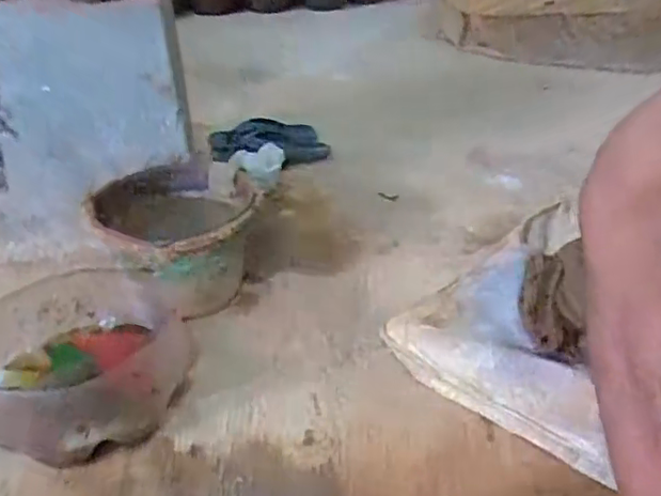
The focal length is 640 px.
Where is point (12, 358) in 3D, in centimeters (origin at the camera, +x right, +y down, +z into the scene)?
(-40.9, 14.2, 82.2)

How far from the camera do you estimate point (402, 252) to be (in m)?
1.092

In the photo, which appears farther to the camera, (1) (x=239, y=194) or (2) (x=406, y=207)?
(2) (x=406, y=207)

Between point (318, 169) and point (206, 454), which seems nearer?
point (206, 454)

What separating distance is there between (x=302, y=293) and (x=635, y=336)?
0.675 m

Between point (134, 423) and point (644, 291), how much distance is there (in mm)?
537

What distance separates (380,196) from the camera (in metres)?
1.231

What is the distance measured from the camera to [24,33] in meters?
0.925

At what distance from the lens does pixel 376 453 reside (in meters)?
0.731

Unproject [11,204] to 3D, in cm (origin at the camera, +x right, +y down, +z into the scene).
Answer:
(-52.5, -7.1, 105.2)

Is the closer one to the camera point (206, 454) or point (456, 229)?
point (206, 454)

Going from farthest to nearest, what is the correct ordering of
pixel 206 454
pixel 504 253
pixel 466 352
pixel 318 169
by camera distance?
pixel 318 169, pixel 504 253, pixel 466 352, pixel 206 454

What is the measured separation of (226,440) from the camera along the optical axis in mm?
740

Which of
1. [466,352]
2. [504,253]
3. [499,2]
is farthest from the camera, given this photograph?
[499,2]

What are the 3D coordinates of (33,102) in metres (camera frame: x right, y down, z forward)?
(-0.457, -0.224, 0.985)

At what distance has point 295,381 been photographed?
0.828 metres

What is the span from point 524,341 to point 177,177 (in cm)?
59.0

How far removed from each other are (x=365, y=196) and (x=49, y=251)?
0.576 metres

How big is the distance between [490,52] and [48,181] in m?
1.686

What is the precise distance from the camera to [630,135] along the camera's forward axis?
393mm

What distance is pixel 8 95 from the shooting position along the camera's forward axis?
97.5 cm

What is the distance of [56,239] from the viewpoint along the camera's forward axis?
109.5 cm

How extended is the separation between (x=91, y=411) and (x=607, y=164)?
0.548 metres
